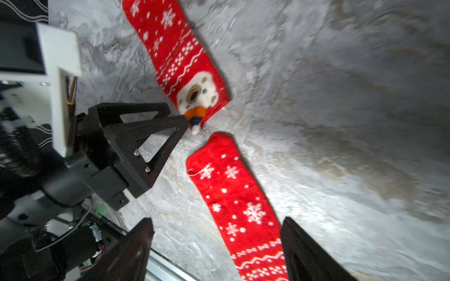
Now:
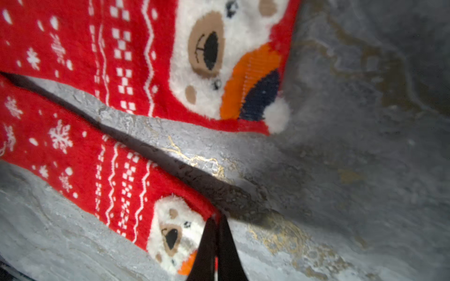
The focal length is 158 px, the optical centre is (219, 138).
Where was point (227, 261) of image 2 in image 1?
on the gripper
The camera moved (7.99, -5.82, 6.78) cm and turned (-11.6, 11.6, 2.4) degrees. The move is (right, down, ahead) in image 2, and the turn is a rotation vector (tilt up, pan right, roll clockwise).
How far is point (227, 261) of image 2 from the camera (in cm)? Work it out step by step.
In image 1: it moves with the camera, so can't triangulate
Depth by eye: about 6.3 cm
